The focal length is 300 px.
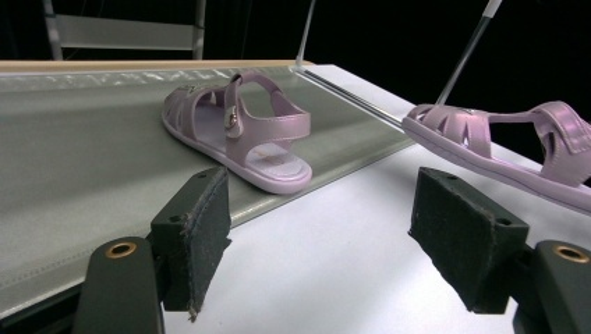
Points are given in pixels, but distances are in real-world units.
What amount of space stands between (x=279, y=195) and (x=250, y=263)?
6.6 centimetres

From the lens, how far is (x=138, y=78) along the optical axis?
360mm

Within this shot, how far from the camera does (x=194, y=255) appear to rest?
73mm

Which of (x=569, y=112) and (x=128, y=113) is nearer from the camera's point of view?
(x=569, y=112)

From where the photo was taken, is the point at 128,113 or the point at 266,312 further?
the point at 128,113

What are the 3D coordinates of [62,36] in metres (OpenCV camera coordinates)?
(-1.174, -0.657, 1.508)

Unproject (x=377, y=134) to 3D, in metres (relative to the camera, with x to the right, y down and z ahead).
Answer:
(0.108, -0.044, 0.401)

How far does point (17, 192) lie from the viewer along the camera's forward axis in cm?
19.3

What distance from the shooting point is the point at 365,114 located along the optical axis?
1.469 ft

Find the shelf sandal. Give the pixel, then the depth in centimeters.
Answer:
(237,137), 22.7 centimeters

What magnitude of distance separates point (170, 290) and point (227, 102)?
0.604ft

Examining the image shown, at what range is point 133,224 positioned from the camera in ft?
0.632

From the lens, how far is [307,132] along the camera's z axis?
0.770 feet

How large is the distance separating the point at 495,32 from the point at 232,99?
117.3 centimetres

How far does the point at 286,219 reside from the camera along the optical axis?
0.773 ft

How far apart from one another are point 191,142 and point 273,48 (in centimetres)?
159.8

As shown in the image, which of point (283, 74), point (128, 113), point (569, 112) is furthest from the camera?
point (283, 74)

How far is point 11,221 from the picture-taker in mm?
176
